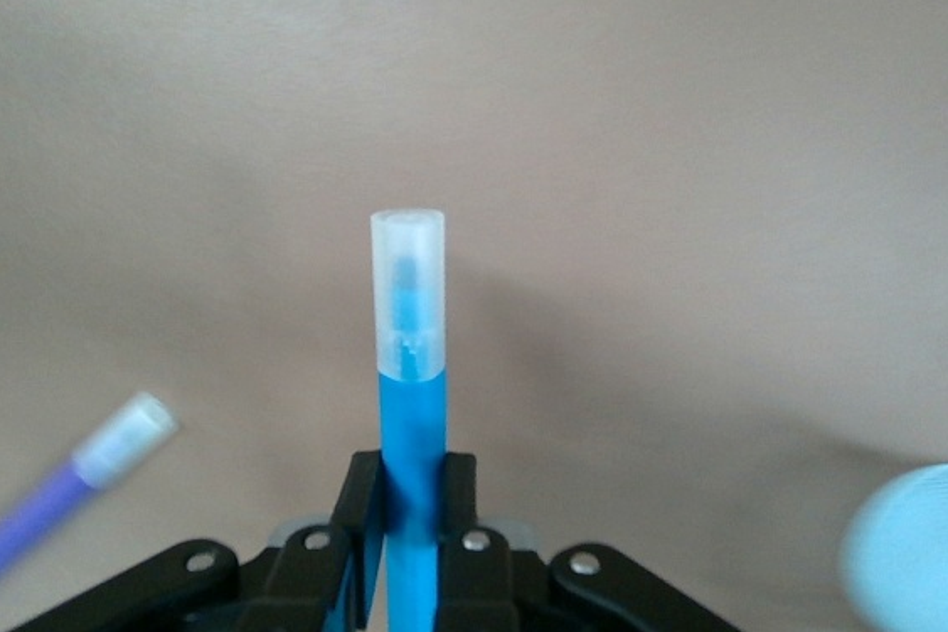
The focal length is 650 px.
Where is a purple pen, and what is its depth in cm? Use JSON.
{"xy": [143, 423], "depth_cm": 24.6}
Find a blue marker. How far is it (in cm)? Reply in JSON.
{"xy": [410, 238], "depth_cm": 13.4}
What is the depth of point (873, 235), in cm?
24.5
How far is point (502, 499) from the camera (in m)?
0.257
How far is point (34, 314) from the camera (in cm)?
24.4
